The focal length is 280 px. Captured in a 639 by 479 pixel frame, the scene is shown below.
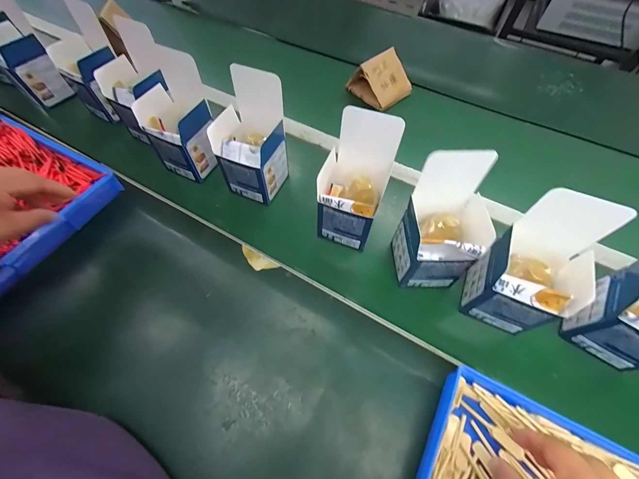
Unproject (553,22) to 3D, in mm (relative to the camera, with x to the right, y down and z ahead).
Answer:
(1217, -1132, 1475)

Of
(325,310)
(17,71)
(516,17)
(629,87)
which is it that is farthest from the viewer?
(516,17)

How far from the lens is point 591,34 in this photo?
144.2cm

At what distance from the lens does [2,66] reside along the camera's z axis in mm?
519

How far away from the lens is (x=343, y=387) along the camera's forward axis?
35.9 cm

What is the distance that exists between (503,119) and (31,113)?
100.4cm

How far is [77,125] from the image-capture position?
0.613 meters

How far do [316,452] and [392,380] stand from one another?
4.76 inches

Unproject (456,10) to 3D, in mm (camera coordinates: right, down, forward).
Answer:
(994, -1663, 2053)

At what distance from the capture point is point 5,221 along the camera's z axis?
311 millimetres

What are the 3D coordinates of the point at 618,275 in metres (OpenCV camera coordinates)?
(0.373, 0.044, 0.354)

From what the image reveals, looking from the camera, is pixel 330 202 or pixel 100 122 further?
pixel 100 122

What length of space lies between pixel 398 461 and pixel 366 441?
3.9 cm

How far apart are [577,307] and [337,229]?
0.293m

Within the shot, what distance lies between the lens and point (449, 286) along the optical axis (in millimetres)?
419

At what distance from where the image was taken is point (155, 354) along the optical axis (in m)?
0.385

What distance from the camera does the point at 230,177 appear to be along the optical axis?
1.528 ft

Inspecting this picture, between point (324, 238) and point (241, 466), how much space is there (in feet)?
1.020

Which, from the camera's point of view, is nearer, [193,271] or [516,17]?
[193,271]

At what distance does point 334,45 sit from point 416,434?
1127 millimetres

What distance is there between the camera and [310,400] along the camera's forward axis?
353 mm

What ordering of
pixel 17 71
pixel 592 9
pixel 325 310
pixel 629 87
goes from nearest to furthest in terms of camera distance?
pixel 325 310 → pixel 17 71 → pixel 629 87 → pixel 592 9

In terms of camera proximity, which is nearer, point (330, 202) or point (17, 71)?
point (330, 202)
